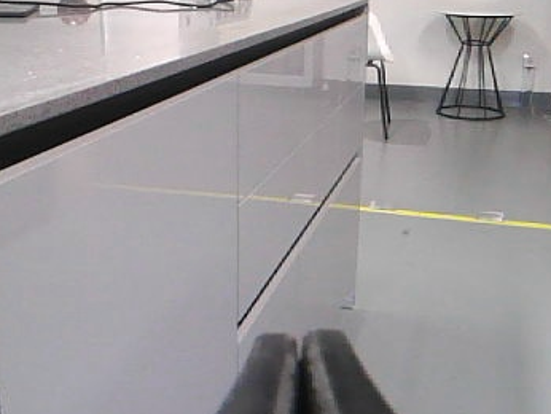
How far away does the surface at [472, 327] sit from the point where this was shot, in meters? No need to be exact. 2.39m, roughly.
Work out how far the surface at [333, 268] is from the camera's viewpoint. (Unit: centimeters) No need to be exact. 205cm or so.
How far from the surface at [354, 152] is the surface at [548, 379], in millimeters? About 804mm apart.
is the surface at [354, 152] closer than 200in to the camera yes
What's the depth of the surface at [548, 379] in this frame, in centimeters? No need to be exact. I'd estimate 210cm.
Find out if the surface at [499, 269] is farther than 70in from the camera yes
